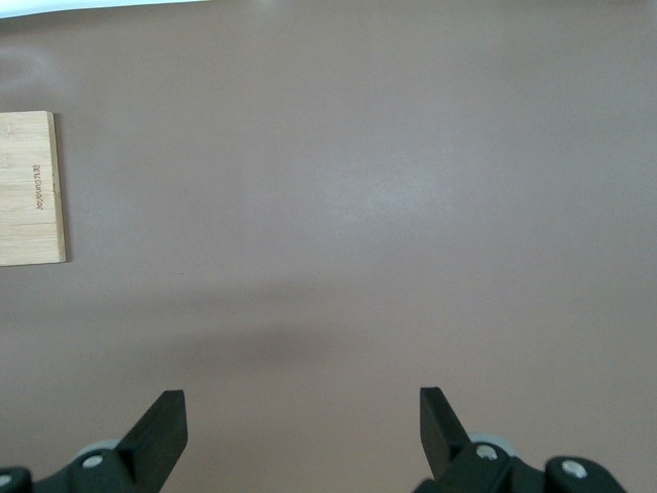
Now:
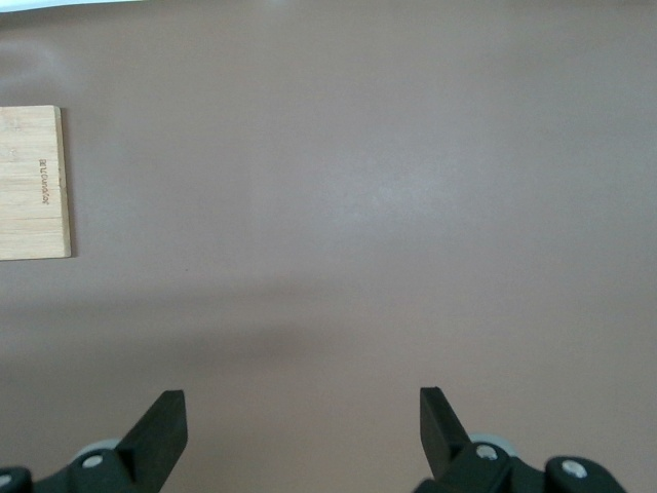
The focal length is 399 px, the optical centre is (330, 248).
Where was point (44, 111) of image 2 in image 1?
[37, 117]
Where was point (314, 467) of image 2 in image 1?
[312, 470]
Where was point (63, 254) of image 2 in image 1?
[57, 259]
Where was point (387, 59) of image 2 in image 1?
[379, 60]
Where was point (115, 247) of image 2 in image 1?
[110, 251]
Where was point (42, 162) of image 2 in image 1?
[36, 168]
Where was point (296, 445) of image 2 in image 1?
[293, 447]
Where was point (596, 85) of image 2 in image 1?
[588, 84]
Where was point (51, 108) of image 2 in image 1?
[44, 113]
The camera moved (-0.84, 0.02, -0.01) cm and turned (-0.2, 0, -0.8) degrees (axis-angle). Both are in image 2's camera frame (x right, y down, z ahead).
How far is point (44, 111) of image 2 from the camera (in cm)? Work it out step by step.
Same point in image 1: (37, 117)
Lens distortion: small
Without the rotation = (37, 117) rotated by (0.2, 0, 0.8) degrees = (39, 111)
Parallax in x = 39 - 44 = -5 px, too small to triangulate
Depth by eye ≈ 61.8 cm
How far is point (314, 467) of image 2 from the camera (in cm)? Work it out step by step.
Same point in image 1: (312, 470)
Lens distortion: small
Without the rotation = (312, 470) rotated by (0.2, 0, 0.8) degrees = (309, 468)
Parallax in x = 309 - 314 = -5 px, too small to triangulate
Depth by eye ≈ 65.9 cm
